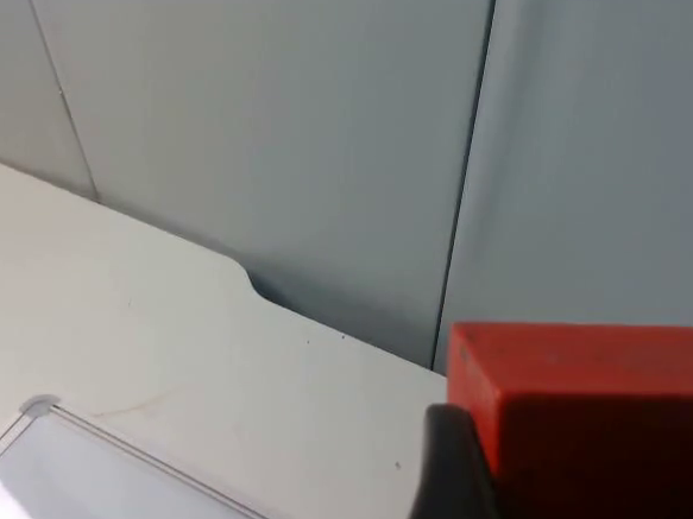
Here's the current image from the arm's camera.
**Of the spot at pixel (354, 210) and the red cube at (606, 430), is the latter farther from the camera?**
No.

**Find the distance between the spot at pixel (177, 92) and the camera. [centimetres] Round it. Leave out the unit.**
62

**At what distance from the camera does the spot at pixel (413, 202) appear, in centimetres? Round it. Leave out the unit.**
57

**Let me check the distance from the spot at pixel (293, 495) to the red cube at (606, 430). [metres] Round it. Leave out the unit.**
0.50

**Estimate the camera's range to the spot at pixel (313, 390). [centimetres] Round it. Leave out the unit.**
63

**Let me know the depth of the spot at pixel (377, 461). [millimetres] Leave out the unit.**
583

